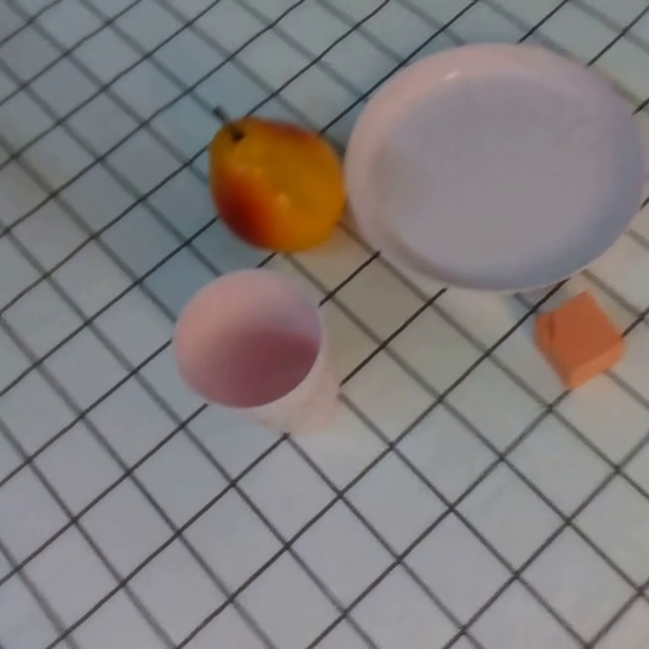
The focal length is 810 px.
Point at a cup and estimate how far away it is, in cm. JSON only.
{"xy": [254, 345], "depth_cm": 44.3}
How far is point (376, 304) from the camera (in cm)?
47.8
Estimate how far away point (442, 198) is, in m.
0.496
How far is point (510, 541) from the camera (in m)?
0.424
